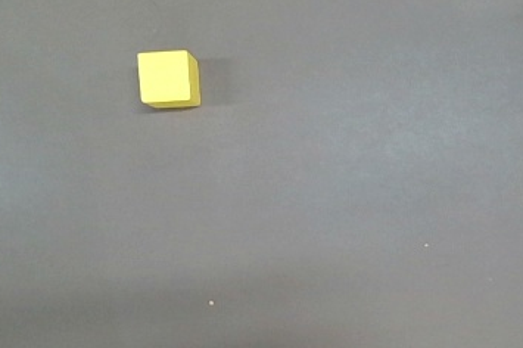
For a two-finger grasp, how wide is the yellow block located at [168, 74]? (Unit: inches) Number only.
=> 2.2
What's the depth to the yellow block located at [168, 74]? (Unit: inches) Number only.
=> 22.0
